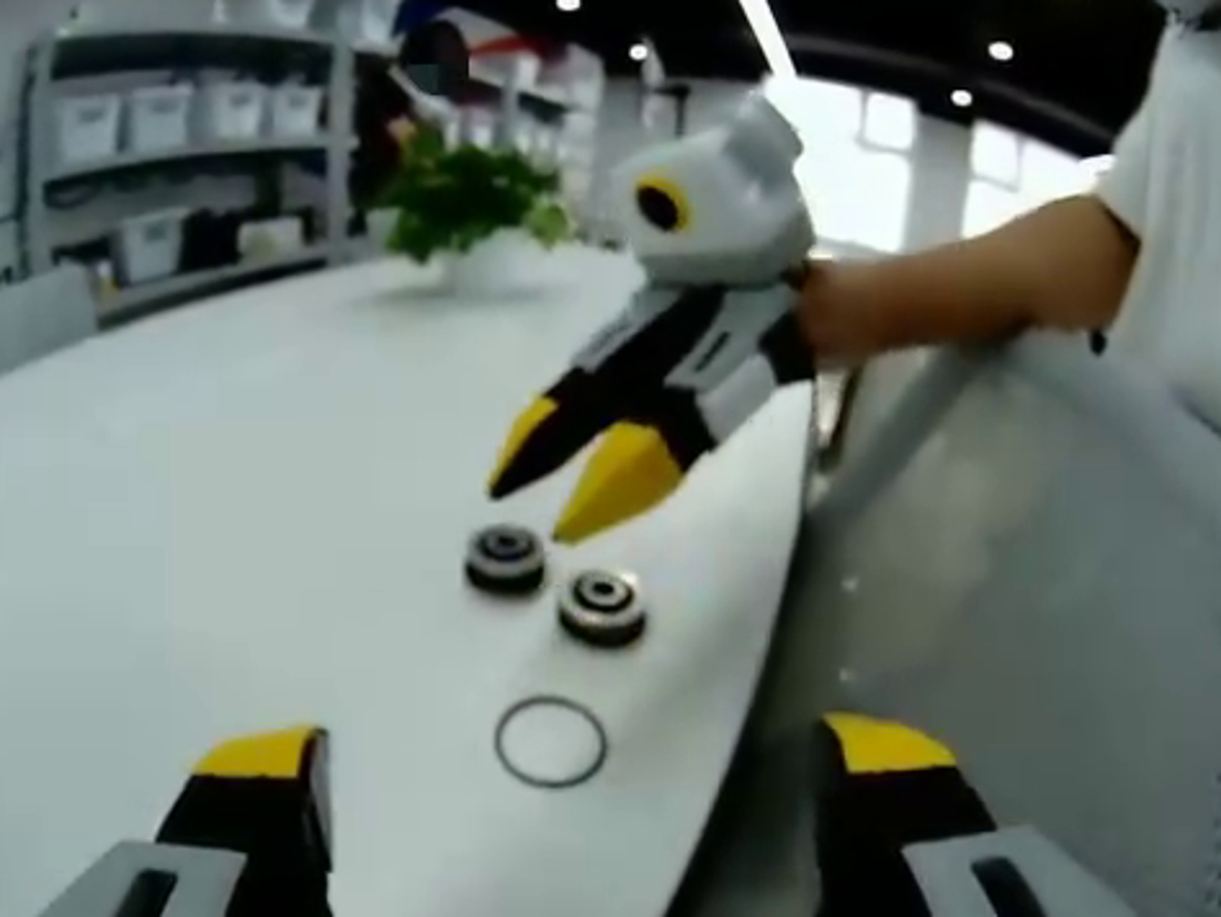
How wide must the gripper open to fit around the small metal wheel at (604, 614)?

1.5in

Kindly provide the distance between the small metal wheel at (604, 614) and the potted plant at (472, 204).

30.3in

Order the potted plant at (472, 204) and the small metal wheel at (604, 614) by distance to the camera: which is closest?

The small metal wheel

